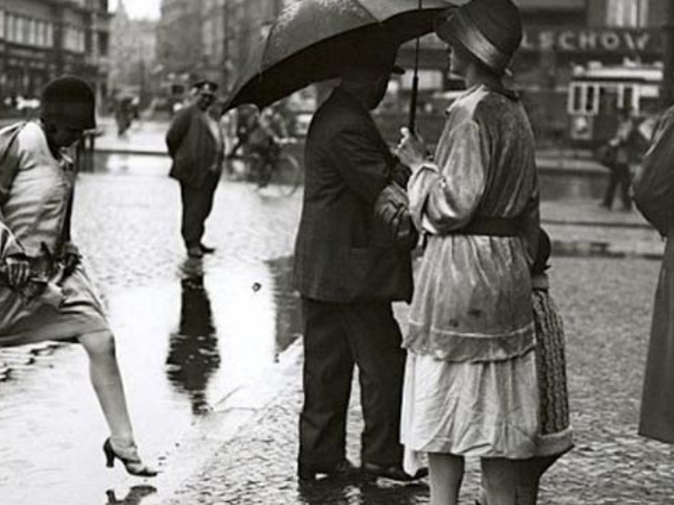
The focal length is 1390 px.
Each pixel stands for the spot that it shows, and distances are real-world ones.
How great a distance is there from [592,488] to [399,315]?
4920mm

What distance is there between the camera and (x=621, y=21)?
50738 mm

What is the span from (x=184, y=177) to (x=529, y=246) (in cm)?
919

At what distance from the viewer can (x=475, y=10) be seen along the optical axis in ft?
14.9

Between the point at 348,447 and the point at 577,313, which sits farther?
the point at 577,313

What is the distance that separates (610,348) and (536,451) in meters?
5.12

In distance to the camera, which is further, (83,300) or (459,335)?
(83,300)

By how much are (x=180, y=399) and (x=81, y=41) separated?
69.0ft

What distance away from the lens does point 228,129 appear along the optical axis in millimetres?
43754

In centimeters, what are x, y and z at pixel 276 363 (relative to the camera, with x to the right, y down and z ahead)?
(-38, 69, 869)

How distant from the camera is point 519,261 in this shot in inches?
178

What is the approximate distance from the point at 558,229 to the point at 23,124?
49.1ft

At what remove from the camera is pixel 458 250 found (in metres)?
4.49

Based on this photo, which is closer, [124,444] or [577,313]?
[124,444]

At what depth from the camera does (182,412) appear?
729 centimetres

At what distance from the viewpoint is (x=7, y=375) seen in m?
8.09

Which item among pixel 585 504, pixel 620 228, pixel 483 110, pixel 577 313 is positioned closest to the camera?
pixel 483 110

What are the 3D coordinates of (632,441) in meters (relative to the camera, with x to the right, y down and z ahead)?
(1.44, 0.92, 6.77)

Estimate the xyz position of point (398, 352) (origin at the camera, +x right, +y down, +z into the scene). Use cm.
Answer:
(26, 42, 591)

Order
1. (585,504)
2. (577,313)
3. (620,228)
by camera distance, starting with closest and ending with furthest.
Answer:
(585,504)
(577,313)
(620,228)

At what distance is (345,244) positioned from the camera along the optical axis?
5.75 metres

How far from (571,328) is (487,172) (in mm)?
6230

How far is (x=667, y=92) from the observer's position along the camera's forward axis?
18291 millimetres
